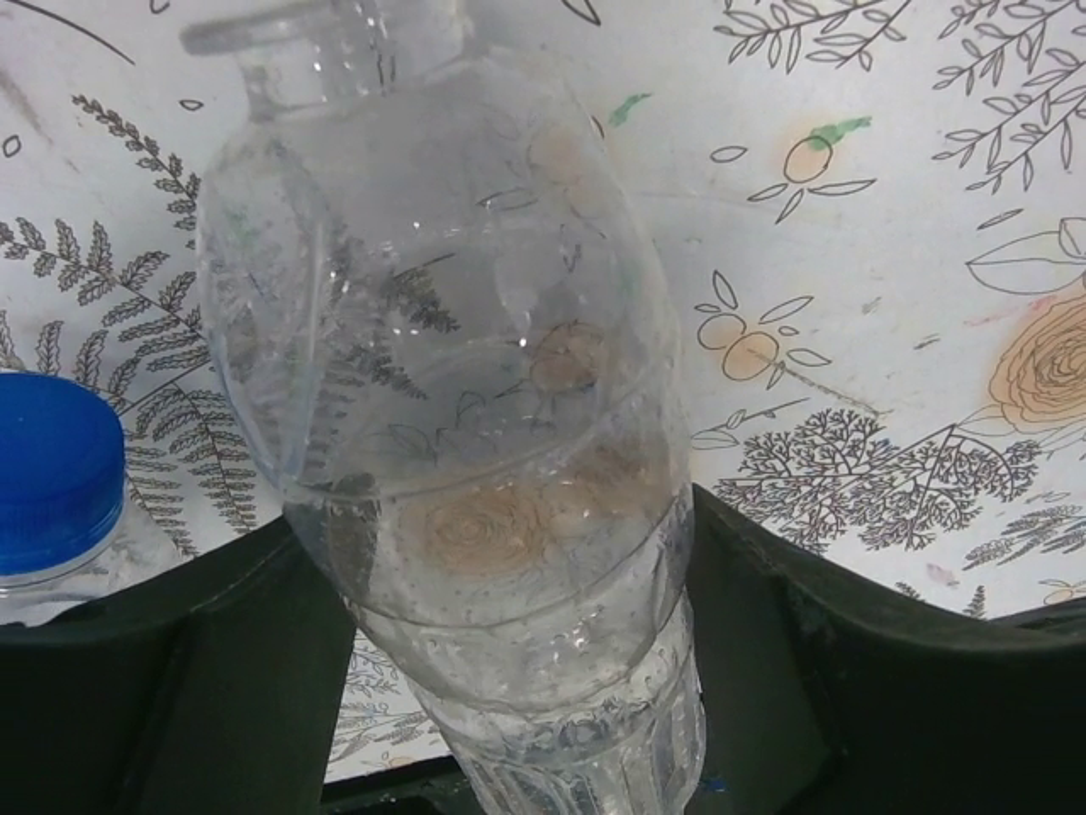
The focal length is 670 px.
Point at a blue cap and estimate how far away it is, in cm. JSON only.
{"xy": [61, 440], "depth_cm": 10.5}
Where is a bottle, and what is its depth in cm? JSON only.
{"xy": [443, 331], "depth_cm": 12.0}
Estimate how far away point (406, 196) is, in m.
0.11
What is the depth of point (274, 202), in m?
0.11
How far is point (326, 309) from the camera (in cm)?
11.9
